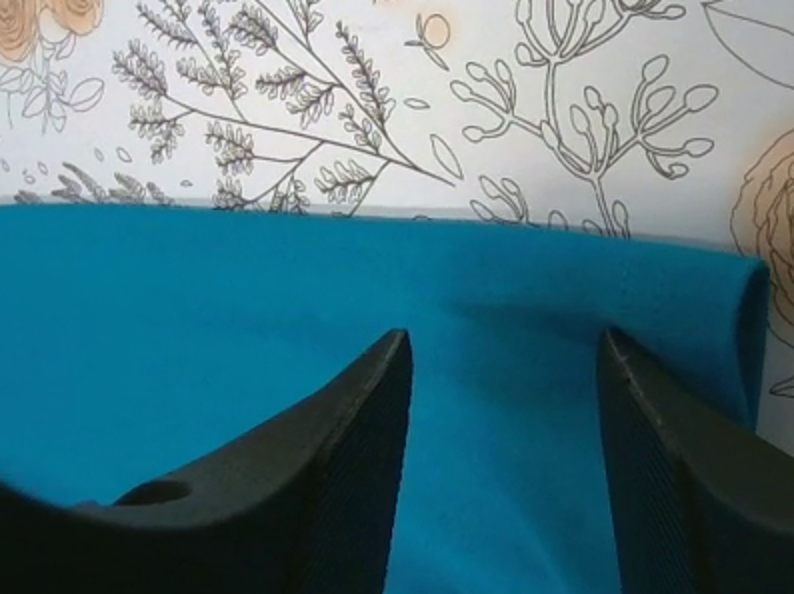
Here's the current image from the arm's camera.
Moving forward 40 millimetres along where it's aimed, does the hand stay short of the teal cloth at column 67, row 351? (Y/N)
Y.
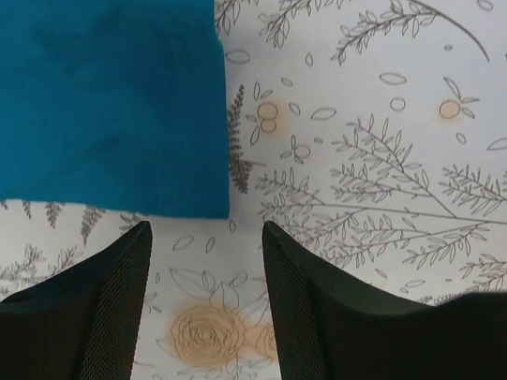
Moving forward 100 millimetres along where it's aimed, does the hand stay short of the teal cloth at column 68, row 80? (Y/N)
N.
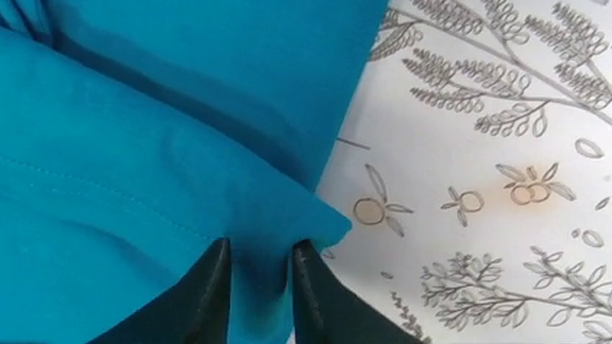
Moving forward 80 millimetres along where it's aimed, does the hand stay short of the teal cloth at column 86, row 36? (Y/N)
N.
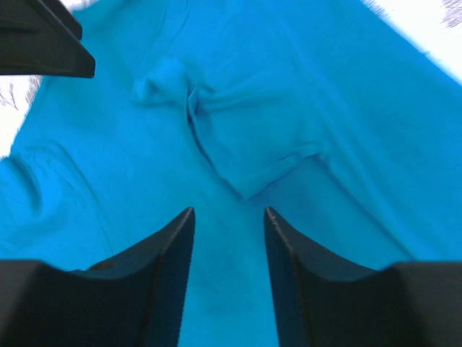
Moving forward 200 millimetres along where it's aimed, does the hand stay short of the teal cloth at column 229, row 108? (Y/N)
N.
